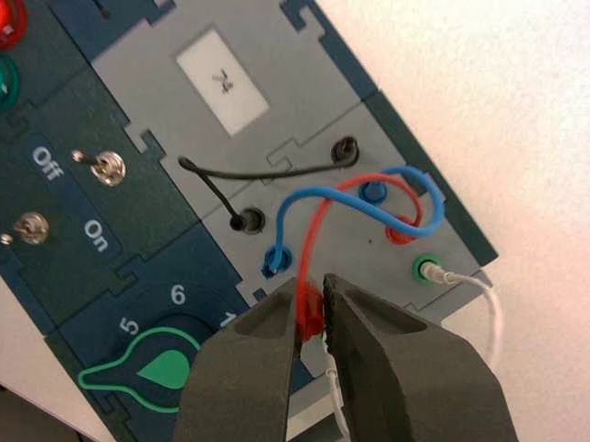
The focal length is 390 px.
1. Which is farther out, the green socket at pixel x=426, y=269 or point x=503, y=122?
Point x=503, y=122 is further.
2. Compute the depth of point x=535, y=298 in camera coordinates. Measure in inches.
Around 10.8 in.
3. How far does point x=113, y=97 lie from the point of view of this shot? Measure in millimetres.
Point x=113, y=97 sits about 198 mm away.
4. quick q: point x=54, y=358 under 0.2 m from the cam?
no
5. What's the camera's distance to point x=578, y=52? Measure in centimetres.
Close to 26.4 cm.
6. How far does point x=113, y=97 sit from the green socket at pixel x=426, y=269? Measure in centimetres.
17.7 cm
